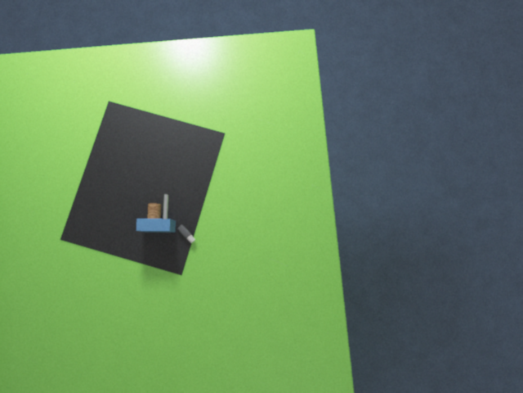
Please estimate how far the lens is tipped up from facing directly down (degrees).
around 8°

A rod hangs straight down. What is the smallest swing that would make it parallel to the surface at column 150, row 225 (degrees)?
around 90°

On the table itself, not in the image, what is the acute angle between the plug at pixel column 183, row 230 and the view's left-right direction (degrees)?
around 46°

